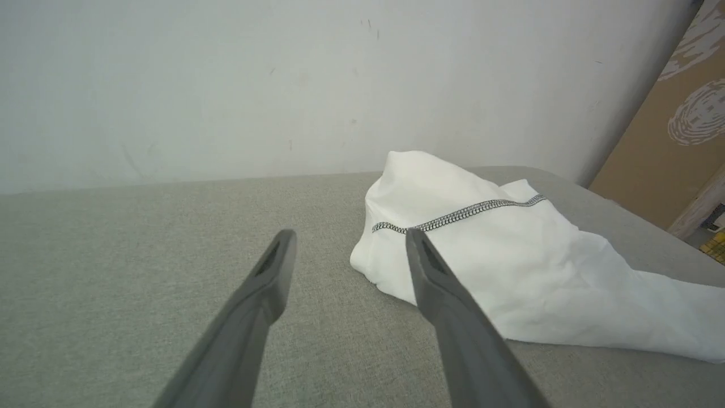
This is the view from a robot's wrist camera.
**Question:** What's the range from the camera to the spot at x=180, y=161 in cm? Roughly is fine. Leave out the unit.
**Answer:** 49

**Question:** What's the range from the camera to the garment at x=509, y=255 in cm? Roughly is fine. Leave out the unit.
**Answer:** 20

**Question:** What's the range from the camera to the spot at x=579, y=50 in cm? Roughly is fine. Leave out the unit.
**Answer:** 68

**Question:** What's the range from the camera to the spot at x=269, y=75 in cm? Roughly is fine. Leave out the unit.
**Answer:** 47

